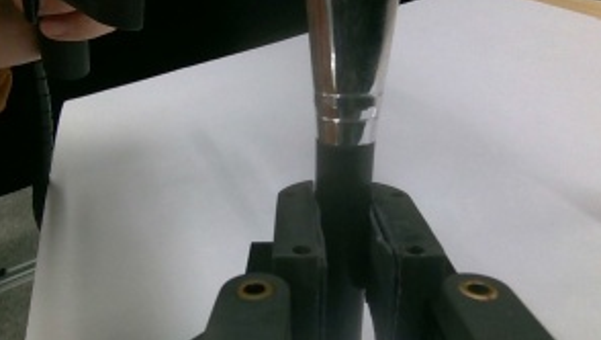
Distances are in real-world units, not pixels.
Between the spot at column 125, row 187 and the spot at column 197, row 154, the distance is 57 millimeters.
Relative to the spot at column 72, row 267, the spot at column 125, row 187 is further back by 61 millimeters.
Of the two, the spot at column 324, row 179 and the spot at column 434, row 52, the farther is the spot at column 434, row 52.
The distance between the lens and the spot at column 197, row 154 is 340 millimeters.
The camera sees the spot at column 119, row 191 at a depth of 317 millimeters.
